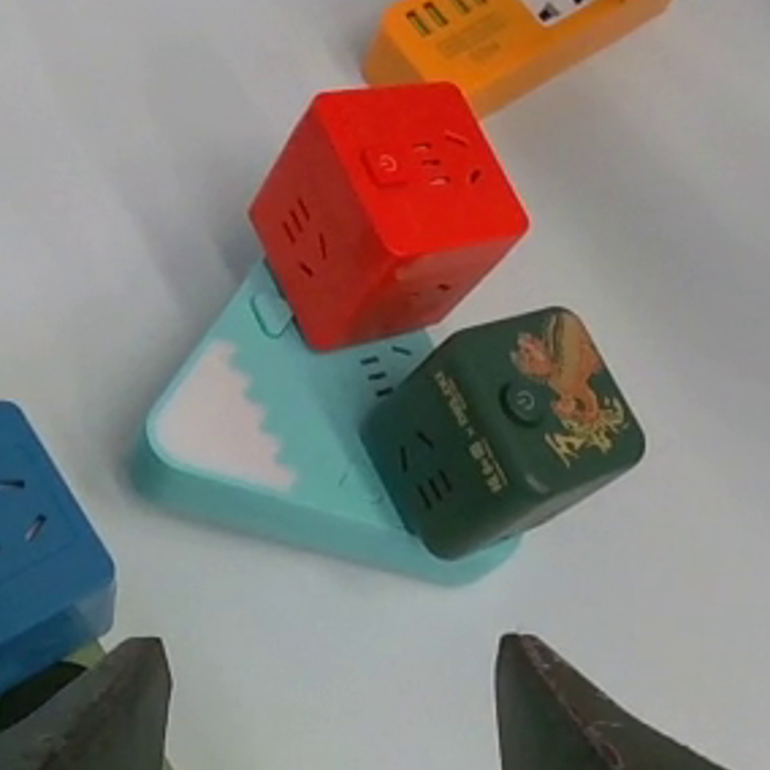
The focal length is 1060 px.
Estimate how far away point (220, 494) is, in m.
0.35
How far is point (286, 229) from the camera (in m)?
0.35
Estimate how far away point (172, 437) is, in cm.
34.1
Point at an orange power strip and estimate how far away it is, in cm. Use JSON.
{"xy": [502, 25], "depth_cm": 43.0}
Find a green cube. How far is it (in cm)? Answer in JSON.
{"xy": [508, 427], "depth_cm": 30.5}
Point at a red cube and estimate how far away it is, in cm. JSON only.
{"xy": [389, 210], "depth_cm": 31.7}
